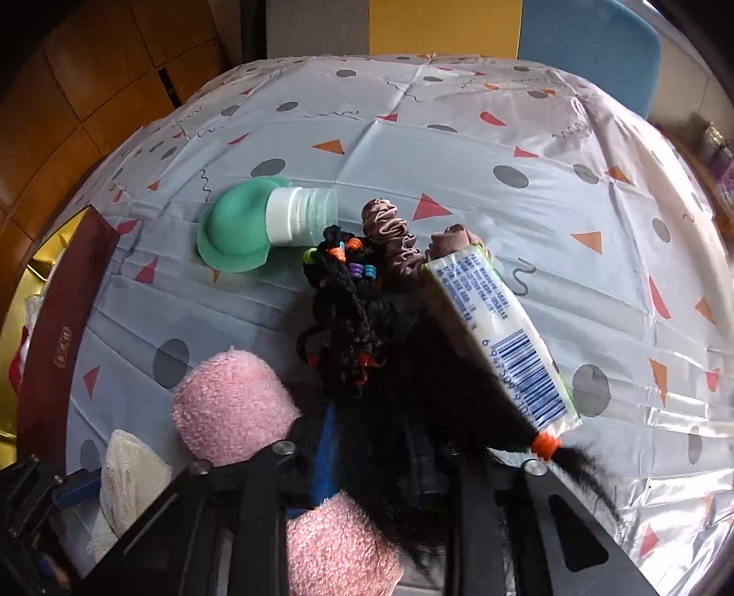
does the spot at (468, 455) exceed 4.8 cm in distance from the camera yes
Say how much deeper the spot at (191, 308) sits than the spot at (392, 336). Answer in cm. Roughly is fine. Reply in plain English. 5 cm more distance.
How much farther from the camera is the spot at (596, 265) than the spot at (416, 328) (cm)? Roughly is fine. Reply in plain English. Around 4 cm, I think.
